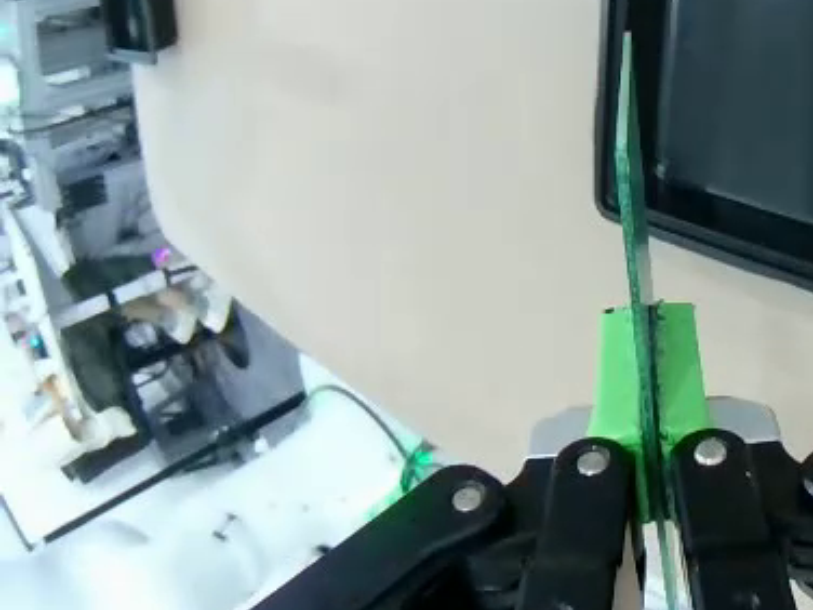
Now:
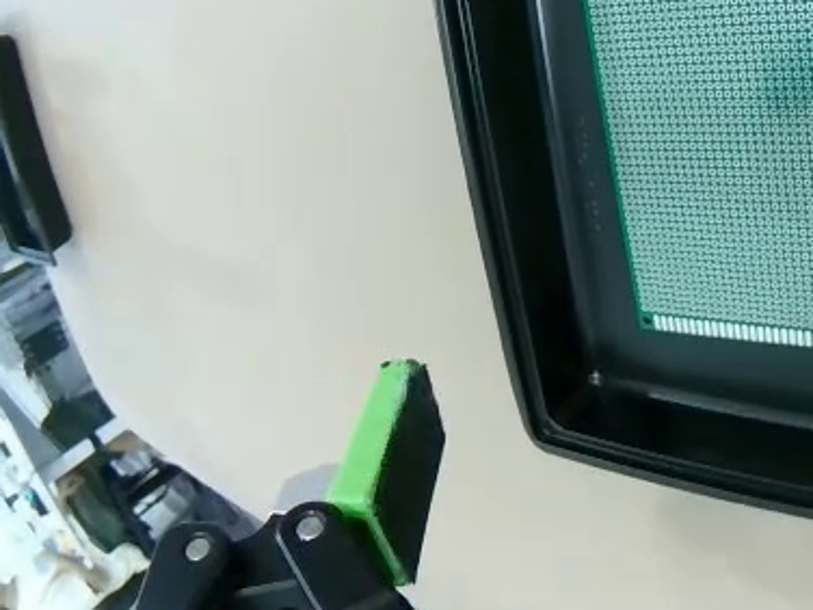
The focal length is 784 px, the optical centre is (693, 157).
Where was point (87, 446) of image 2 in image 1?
[103, 302]
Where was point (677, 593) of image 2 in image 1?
hidden
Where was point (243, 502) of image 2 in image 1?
[276, 318]
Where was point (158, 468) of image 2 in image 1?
[163, 345]
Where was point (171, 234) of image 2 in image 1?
[286, 38]
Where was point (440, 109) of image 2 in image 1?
out of view
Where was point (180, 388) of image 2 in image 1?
[246, 195]
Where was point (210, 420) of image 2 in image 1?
[269, 228]
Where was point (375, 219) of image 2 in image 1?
[496, 23]
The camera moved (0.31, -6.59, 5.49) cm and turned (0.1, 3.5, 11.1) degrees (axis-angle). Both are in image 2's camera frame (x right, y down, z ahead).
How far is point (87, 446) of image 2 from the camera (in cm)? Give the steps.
Same point in image 1: (103, 302)
Lens distortion: too large to triangulate
Estimated depth ≈ 165.6 cm
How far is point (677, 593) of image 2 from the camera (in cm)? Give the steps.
Same point in image 1: hidden, so can't triangulate
Estimated depth ≈ 30.7 cm
